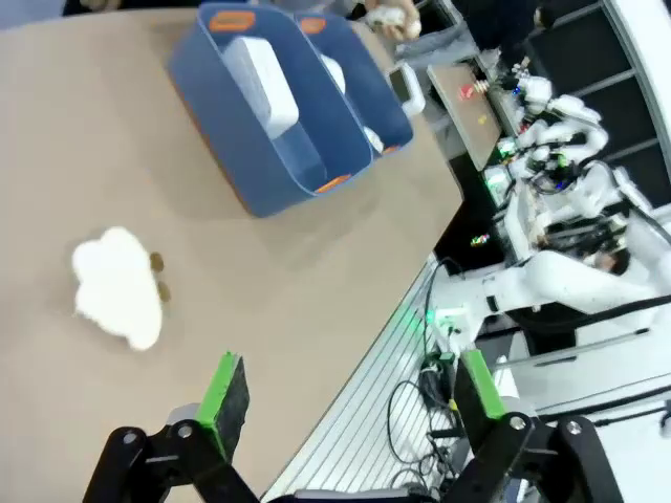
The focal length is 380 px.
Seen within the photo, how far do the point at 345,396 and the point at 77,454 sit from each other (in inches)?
21.12

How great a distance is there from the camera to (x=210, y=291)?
39.0 centimetres

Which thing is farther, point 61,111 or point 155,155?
point 155,155

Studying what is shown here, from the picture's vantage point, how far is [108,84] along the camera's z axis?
0.347 m

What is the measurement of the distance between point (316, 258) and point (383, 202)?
9.46 inches

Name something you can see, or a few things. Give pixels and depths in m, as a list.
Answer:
- sheep (118, 288): 0.277 m

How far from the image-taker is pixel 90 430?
0.252 metres

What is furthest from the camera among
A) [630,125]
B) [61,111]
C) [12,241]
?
[630,125]

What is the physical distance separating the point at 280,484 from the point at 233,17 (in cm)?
70.7

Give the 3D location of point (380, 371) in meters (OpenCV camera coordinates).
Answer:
(0.097, 0.249, 0.799)

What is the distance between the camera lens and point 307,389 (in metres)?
0.451

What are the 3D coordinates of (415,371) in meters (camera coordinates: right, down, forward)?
(0.198, 0.281, 0.894)

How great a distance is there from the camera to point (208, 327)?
1.233 feet

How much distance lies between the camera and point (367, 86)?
2.272ft

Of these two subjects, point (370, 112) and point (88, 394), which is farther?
point (370, 112)

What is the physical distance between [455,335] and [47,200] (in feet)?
3.189

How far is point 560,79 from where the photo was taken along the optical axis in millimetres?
2992

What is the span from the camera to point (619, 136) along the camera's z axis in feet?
9.574
